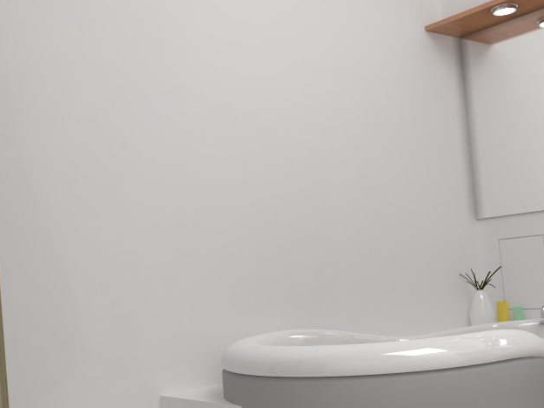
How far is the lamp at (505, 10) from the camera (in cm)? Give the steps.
Edges: (490, 10), (517, 7)
True size: about 11.9 cm
Apparent size = sqrt((517 - 490)^2 + (10 - 7)^2) = 27 px
Focal length: about 770 px
Depth = focal length * true size / apparent size = 770 * 11.9 / 27 = 339.4 cm
